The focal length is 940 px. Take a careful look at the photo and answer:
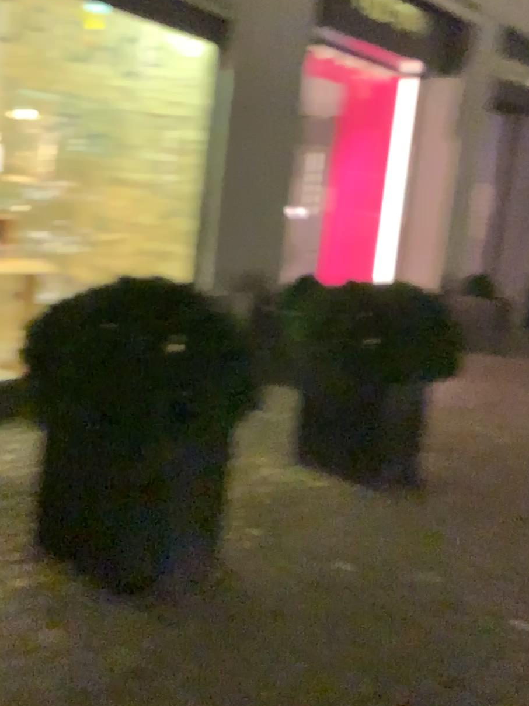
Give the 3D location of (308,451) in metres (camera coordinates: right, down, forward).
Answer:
(0.22, 0.49, 4.74)

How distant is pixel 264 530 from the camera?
3.74 meters

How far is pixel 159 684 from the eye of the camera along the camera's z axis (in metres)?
2.63

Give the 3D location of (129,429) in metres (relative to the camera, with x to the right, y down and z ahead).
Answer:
(-0.44, 0.25, 3.12)

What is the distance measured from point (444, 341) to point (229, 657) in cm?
209

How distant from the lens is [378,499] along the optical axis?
4250 mm

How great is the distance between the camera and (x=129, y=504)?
3.21 meters

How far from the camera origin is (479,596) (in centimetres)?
338

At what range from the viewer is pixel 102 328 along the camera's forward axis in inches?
123

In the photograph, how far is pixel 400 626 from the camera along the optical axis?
3.09m

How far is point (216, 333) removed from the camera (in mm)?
3150

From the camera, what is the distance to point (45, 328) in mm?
3289

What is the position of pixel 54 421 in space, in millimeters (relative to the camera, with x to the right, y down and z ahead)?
(-727, 233, 3326)
